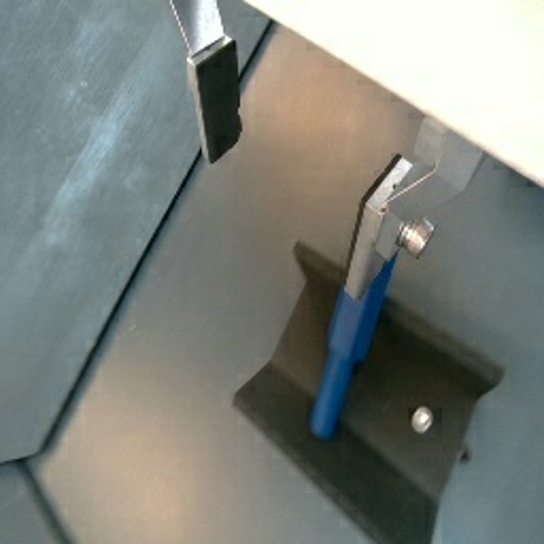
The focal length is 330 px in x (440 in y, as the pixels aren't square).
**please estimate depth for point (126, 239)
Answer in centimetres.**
29.8 cm

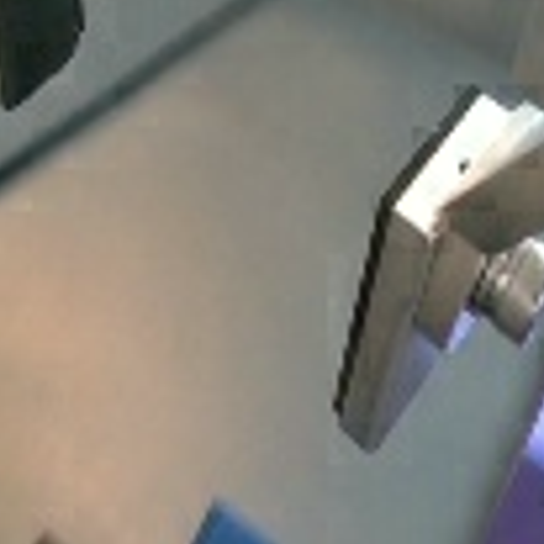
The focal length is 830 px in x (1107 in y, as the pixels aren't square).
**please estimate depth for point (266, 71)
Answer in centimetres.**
49.4 cm

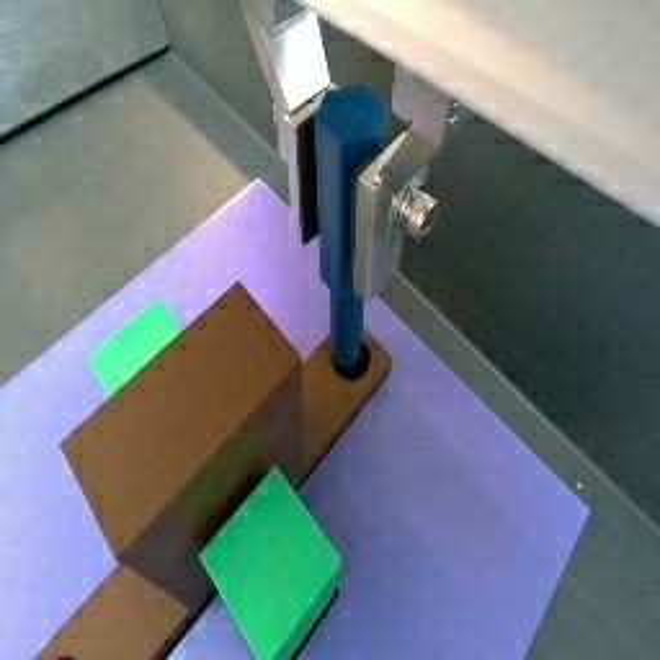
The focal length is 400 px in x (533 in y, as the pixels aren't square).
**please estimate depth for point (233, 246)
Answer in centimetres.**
23.9 cm

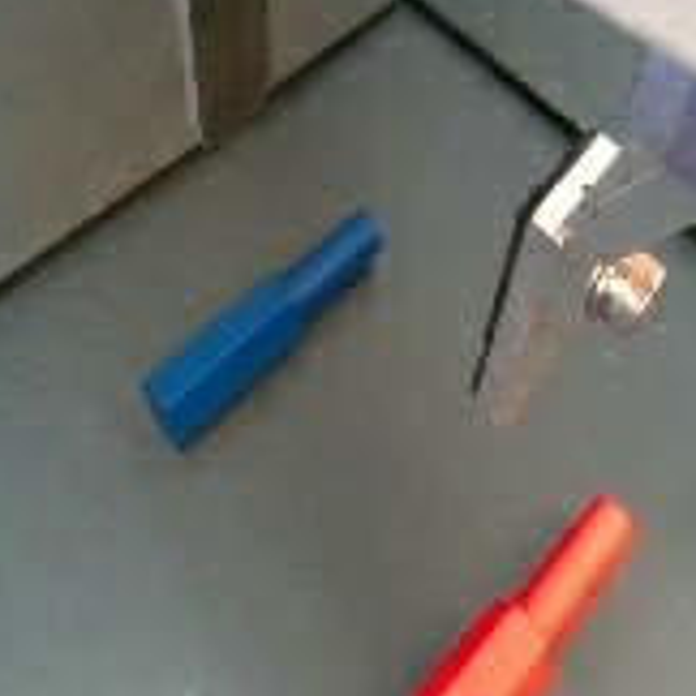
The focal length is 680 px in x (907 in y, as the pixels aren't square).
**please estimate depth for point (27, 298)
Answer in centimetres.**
25.8 cm

